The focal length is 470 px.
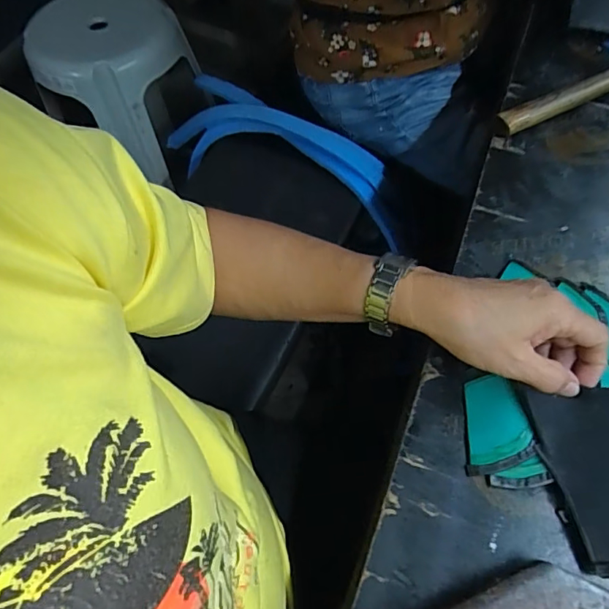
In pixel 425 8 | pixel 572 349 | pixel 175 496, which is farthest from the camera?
pixel 425 8

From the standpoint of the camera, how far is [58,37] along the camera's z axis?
0.915 meters

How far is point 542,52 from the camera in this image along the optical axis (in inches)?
20.24

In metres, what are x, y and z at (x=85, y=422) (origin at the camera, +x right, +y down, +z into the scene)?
(-0.084, 0.045, 0.191)

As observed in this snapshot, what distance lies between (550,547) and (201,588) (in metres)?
0.228

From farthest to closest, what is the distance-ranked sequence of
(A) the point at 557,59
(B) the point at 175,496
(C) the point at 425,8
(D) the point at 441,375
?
(C) the point at 425,8
(A) the point at 557,59
(D) the point at 441,375
(B) the point at 175,496

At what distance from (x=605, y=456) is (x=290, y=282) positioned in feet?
0.787

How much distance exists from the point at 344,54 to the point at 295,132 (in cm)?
13.2

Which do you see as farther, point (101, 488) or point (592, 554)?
point (592, 554)

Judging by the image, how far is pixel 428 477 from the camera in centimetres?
33.7

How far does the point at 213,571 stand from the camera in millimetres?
236

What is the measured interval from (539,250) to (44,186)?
1.255ft

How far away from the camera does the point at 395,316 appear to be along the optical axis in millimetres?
315

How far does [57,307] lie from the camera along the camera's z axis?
187mm

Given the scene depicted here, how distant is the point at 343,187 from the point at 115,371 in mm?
586

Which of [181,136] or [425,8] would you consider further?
[181,136]

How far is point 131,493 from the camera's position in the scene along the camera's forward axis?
201 mm

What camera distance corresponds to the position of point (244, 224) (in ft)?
1.216

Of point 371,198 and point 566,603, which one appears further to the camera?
point 371,198

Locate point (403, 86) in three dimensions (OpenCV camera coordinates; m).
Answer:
(0.141, -0.310, 0.651)

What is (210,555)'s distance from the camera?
0.234 m

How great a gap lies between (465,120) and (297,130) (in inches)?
9.71

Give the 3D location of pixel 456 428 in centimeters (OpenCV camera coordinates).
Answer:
(11.3, 9.1, 35.1)
